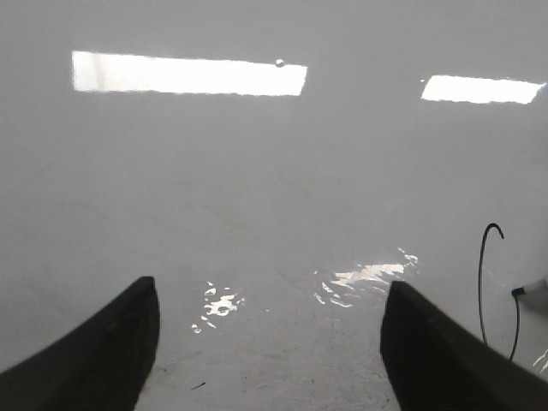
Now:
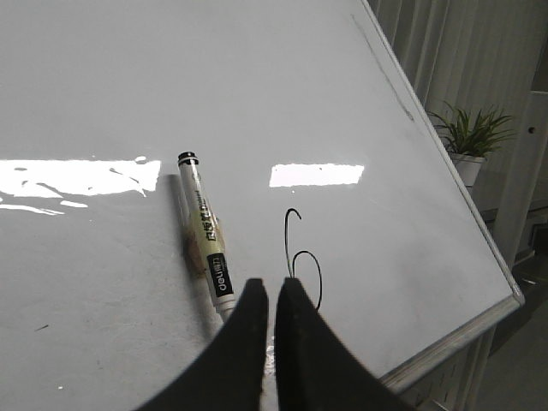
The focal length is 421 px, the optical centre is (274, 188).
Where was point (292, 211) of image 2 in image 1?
[492, 227]
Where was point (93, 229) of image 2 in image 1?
[257, 261]
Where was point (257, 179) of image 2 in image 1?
[453, 183]
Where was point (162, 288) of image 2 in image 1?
[327, 337]
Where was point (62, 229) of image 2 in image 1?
[224, 262]
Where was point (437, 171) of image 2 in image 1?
out of view
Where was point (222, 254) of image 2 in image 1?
hidden
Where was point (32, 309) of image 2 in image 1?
[190, 363]
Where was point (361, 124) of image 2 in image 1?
out of view
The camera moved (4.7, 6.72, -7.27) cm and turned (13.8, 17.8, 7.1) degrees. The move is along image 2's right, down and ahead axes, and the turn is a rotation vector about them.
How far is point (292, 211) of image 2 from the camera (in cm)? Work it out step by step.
Match in image 1: (492, 227)
Lens distortion: small
With the camera's turn undone = (492, 227) rotated by (-13.8, -17.8, -7.1) degrees = (359, 306)
Shift in y = 306 − 211 = 95 px
Pixels from centre = 306 − 188 = 118 px
Depth = (focal length × move down − pixels from centre × move ahead) ÷ shift = (421 × 6.72 − 118 × (-7.27)) ÷ 95 = (2829.12 − (-857.86)) ÷ 95 = 3686.98 ÷ 95 = 38.8 cm
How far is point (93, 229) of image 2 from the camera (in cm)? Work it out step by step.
Match in image 1: (257, 261)
Lens distortion: small
With the camera's turn undone = (257, 261) rotated by (-13.8, -17.8, -7.1) degrees = (130, 392)
Shift in y = 392 − 229 = 163 px
Pixels from centre = 392 − 188 = 204 px
Depth = (focal length × move down − pixels from centre × move ahead) ÷ shift = (421 × 6.72 − 204 × (-7.27)) ÷ 163 = (2829.12 − (-1483.08)) ÷ 163 = 4312.2 ÷ 163 = 26.5 cm
